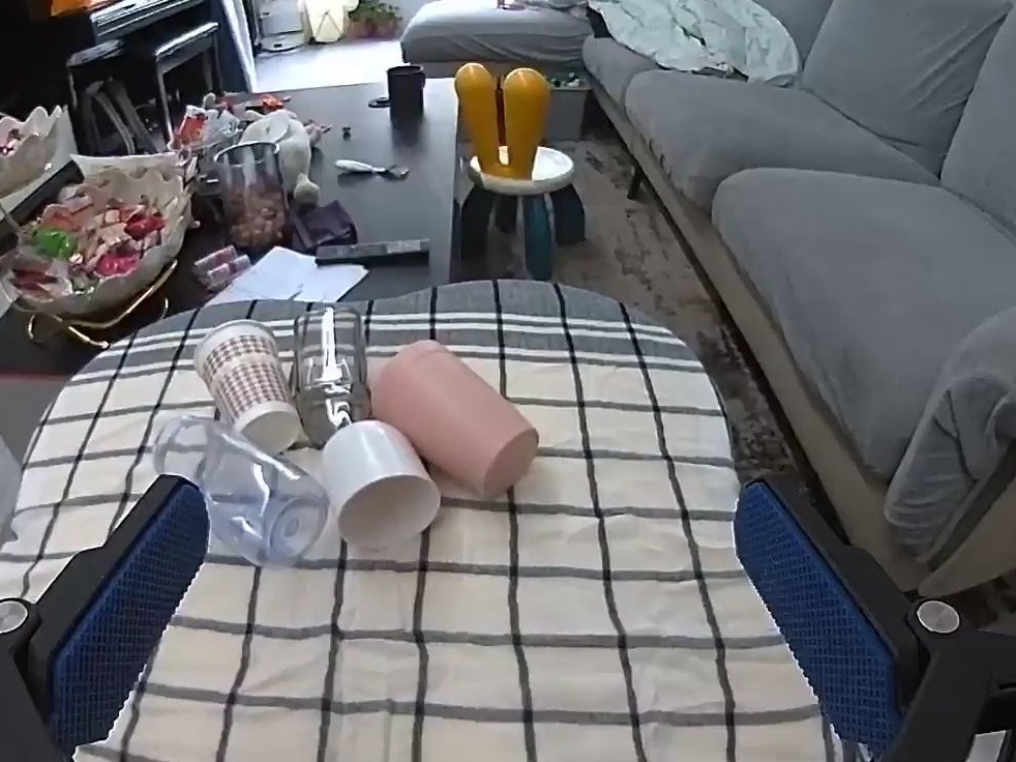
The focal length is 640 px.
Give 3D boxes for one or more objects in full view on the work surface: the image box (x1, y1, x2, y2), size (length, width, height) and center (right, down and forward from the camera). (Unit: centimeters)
1. white cup: [322, 420, 441, 549], [6.5, 5.8, 6.2], [-8.3, 6.9, 40.5] cm

